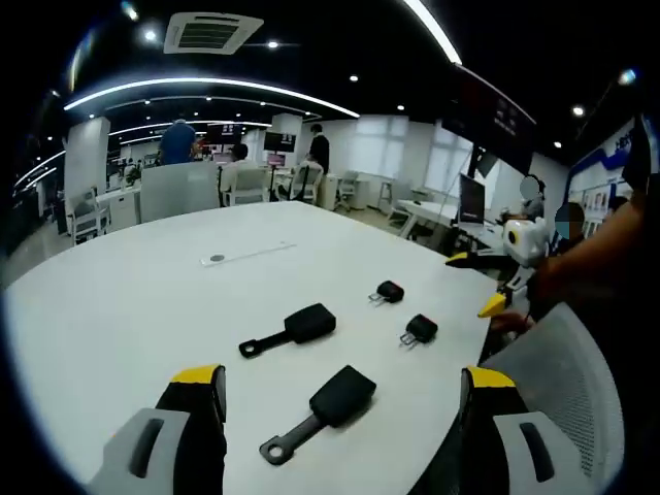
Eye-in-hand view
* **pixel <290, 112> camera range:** 481.6 centimeters
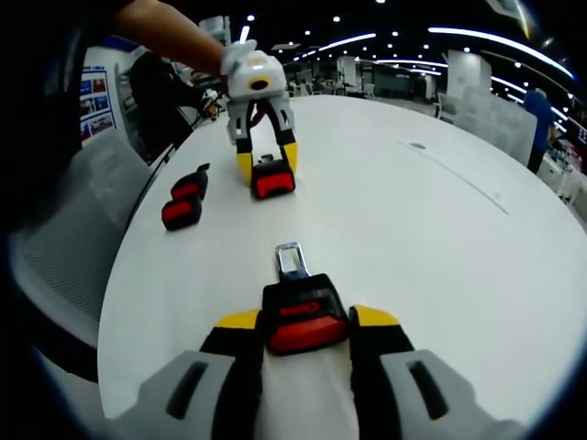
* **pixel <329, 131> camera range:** 45.3 centimeters
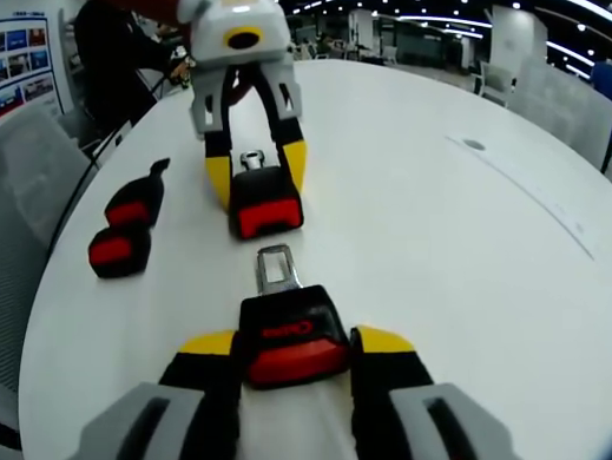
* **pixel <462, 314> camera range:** 12.8 centimeters
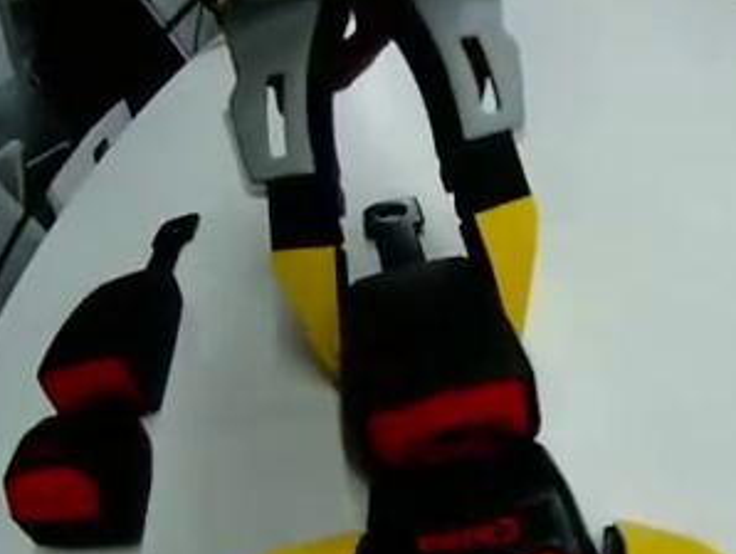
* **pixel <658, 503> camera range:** 11.4 centimeters
